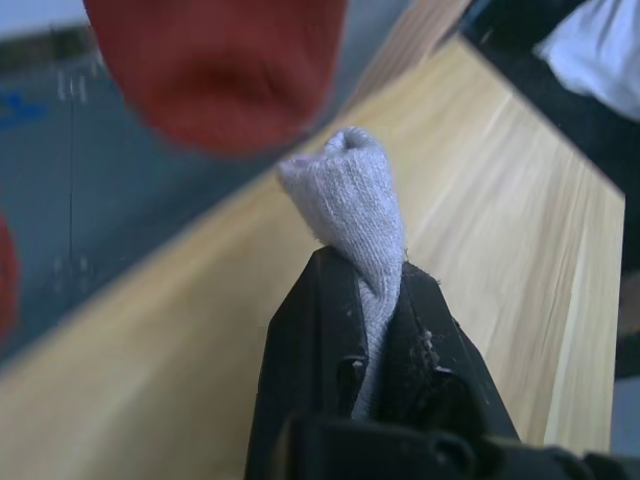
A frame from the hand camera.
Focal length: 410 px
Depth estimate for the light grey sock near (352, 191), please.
7.4 centimeters, roughly.
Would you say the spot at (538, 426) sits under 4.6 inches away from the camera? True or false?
False.
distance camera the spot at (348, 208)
Its depth is about 7.4 centimeters.
